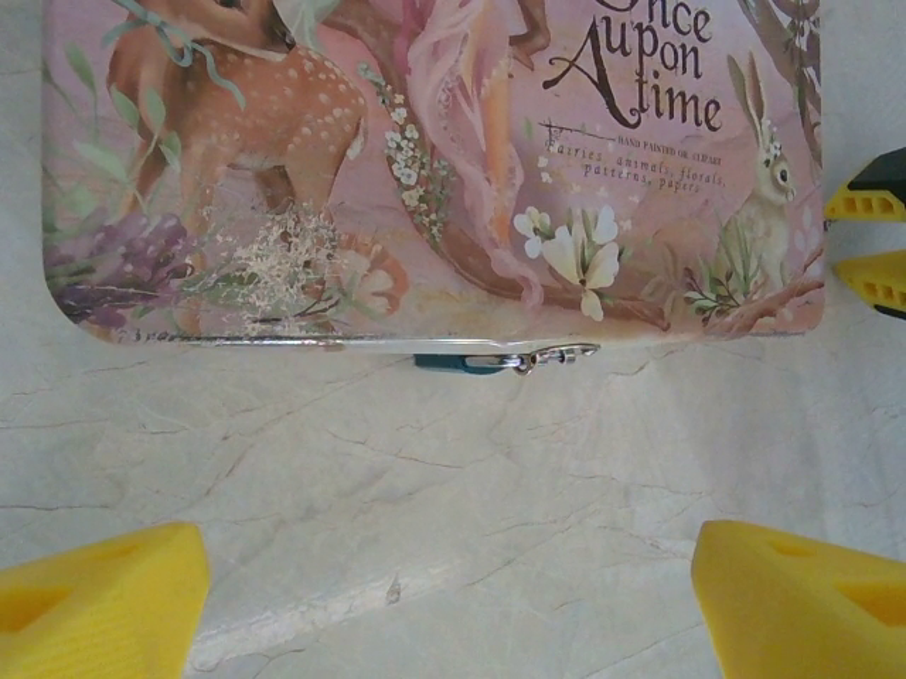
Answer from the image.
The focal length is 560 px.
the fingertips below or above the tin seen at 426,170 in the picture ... Below.
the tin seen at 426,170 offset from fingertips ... Left: 0.5 cm, up: 5.2 cm, forward: 6.5 cm.
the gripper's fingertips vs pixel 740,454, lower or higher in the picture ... Lower.
